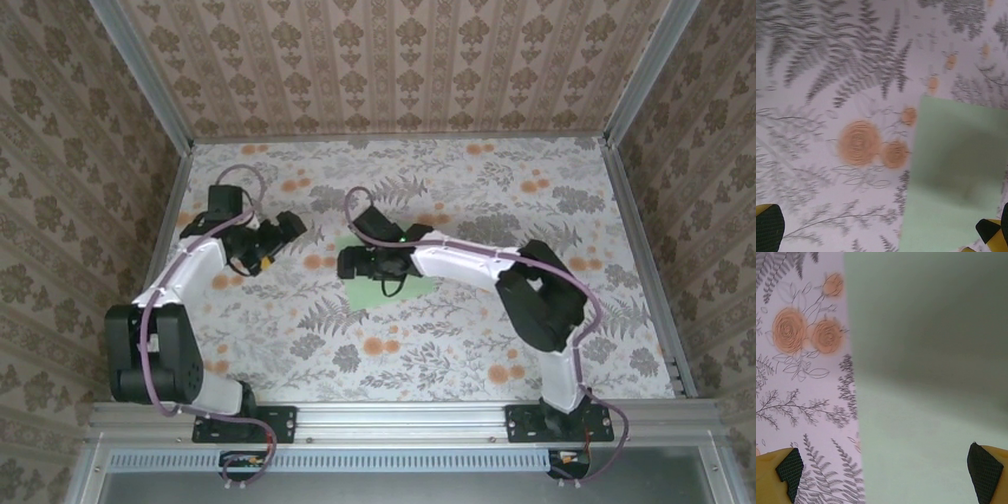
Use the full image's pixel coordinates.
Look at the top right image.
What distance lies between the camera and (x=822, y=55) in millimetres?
167

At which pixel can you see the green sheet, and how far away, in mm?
(957,159), 273 mm

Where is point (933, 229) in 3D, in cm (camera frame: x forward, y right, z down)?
(26.8, 6.3, 12.6)

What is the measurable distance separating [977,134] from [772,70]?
0.794 feet

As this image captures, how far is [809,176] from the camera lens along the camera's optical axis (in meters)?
0.176

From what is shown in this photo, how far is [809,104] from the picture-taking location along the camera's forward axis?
0.168 meters

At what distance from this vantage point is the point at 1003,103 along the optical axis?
1.013ft

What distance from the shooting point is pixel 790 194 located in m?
0.170

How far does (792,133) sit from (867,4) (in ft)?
0.383

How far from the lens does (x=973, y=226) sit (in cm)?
31.6

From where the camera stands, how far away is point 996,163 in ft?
1.061

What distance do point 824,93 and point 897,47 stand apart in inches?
3.09

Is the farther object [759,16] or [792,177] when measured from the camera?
[792,177]

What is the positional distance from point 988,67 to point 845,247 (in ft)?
0.848

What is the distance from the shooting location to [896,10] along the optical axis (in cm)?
19.5

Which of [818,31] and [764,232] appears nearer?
[764,232]

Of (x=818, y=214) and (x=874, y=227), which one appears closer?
(x=818, y=214)

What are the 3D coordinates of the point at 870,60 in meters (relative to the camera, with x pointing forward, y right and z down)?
(0.189, -0.010, -0.054)
